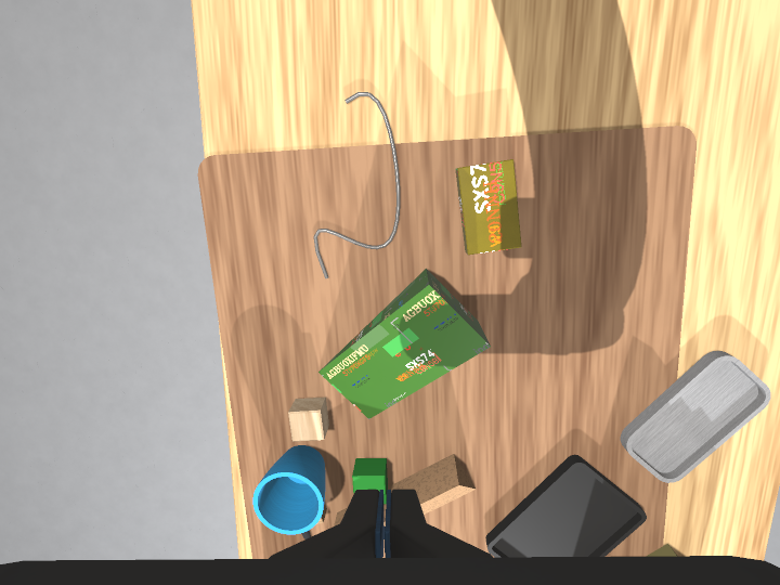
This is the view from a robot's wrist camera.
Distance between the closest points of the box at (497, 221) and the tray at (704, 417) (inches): 7.9
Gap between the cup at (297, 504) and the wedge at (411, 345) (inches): 2.4
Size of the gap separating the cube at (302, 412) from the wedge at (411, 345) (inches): 0.5
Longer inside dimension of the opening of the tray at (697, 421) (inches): 4.7
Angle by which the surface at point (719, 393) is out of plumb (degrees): 90
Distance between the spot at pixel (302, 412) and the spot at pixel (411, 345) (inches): 4.9
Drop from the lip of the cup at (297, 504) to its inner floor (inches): 2.2
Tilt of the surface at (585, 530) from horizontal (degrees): 0
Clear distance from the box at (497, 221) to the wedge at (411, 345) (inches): 1.4
